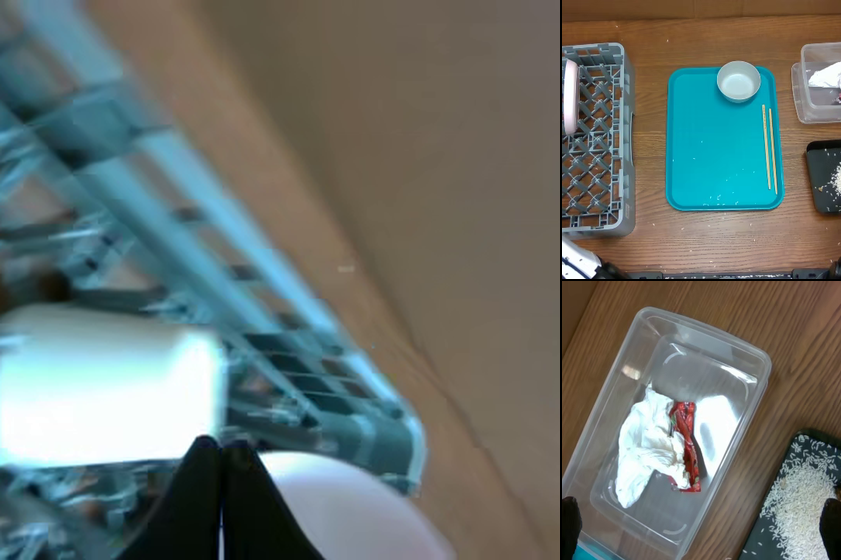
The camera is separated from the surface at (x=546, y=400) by 24 inches.
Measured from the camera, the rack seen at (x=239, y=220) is 10 inches away.
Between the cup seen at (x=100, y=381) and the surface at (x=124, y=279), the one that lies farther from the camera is the surface at (x=124, y=279).
